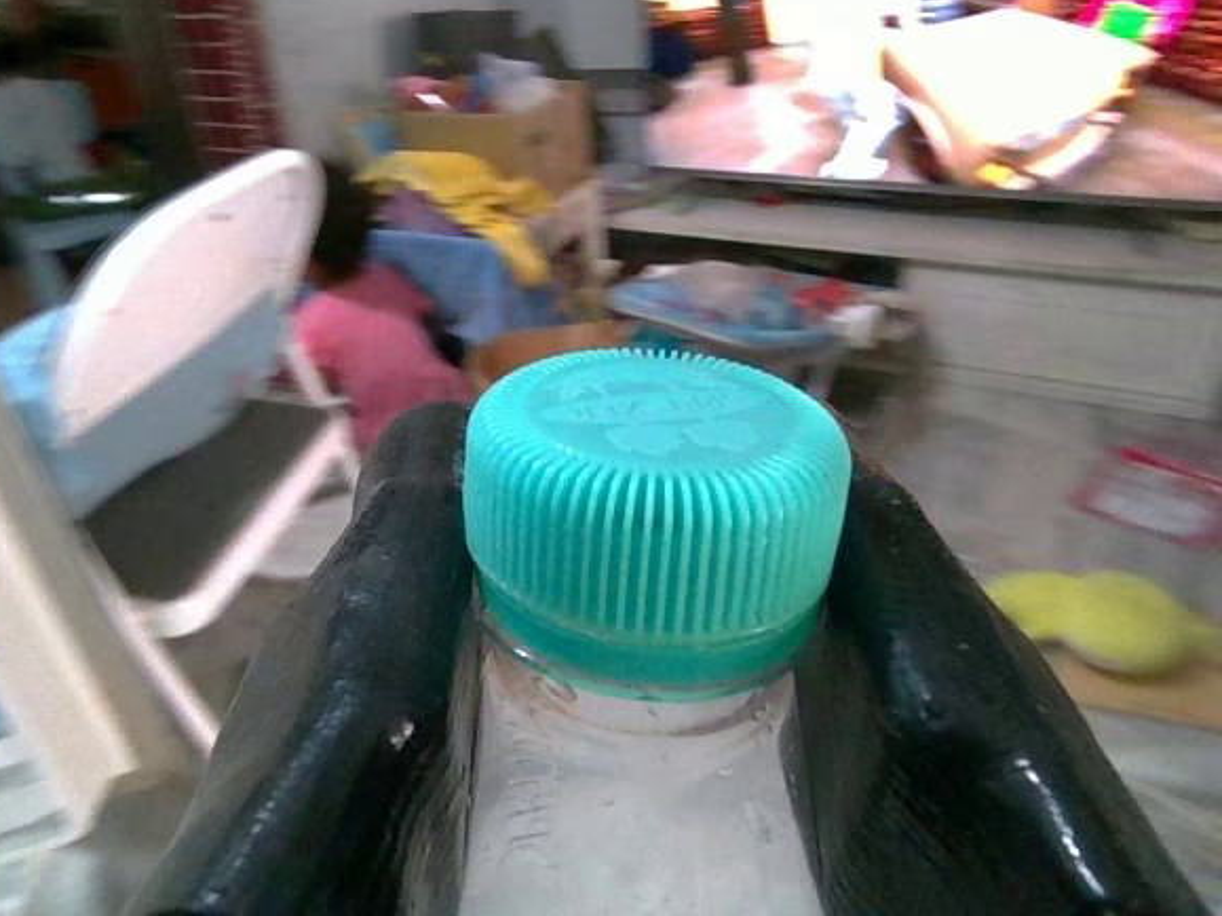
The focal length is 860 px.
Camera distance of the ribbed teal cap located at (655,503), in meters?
Roughly 0.061 meters from the viewpoint.
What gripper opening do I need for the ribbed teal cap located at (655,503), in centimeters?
roughly 3.0 centimeters
